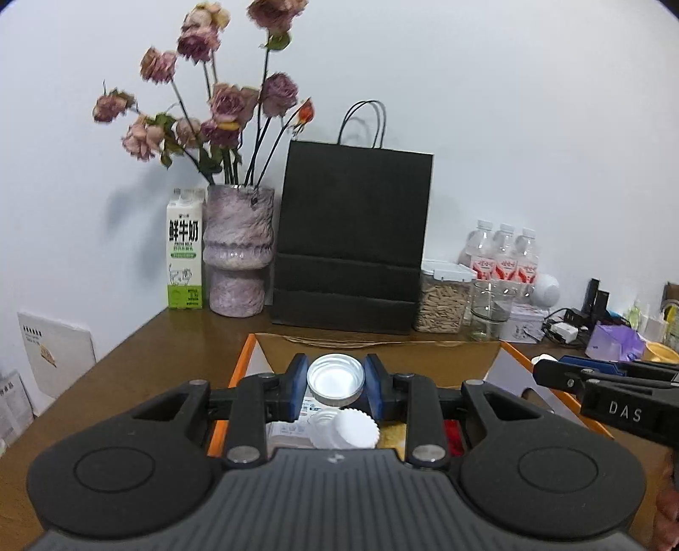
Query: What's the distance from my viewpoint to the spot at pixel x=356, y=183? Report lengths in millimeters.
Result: About 529 millimeters
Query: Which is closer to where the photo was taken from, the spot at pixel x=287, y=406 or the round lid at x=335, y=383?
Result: The spot at pixel x=287, y=406
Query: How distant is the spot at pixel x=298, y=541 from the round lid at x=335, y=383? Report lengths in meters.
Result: About 0.105 meters
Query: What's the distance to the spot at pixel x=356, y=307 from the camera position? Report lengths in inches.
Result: About 22.5 inches
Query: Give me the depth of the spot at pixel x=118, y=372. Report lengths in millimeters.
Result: About 343 millimeters
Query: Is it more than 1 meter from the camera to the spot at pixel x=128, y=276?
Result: Nope
